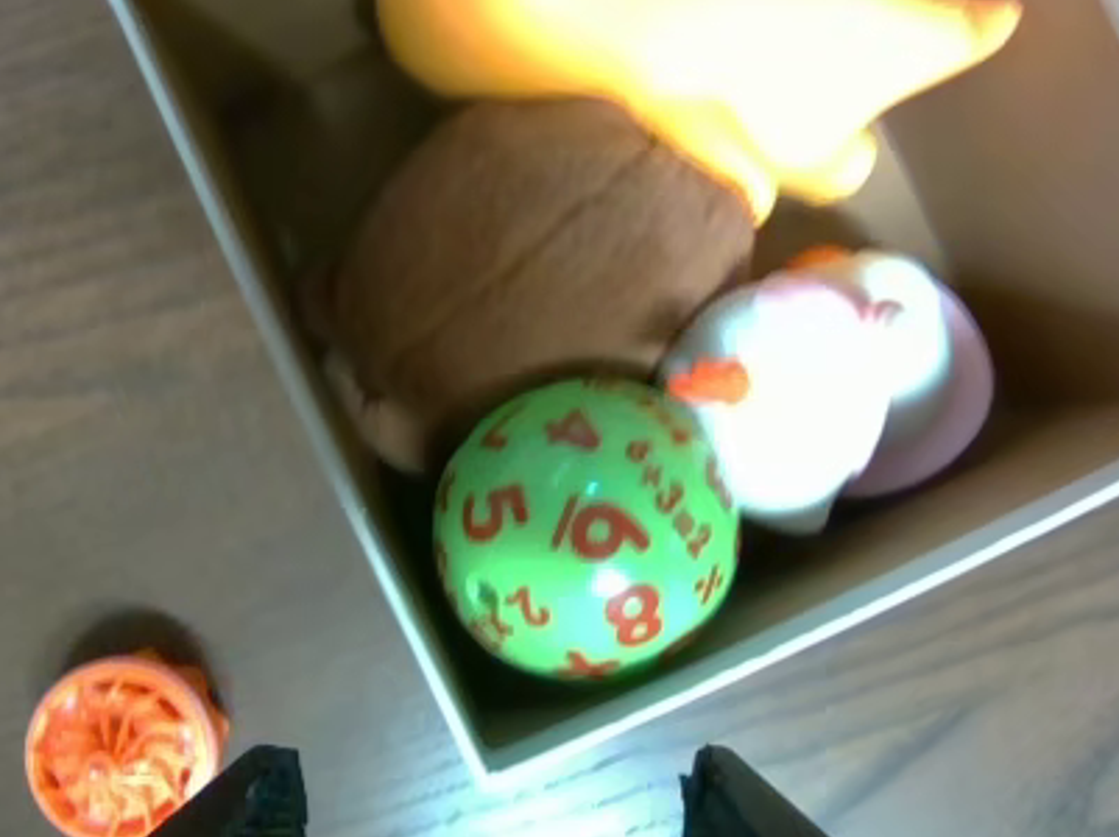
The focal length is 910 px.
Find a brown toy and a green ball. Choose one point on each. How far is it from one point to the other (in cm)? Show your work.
Brown toy: pixel (553, 238), depth: about 19.3 cm
Green ball: pixel (584, 525), depth: about 17.3 cm
Offset across the image: about 6.0 cm
Depth offset = 19.3 - 17.3 = 2.0 cm
Distance = sqrt(offset across the image^2 + depth offset^2) = sqrt(6.0^2 + 2.0^2) = 6.3 cm
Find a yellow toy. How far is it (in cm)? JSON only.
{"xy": [757, 59], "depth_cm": 20.8}
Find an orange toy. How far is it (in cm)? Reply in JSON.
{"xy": [124, 726], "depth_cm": 24.5}
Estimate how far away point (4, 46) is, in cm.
27.2
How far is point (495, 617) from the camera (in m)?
0.181
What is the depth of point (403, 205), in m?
0.202
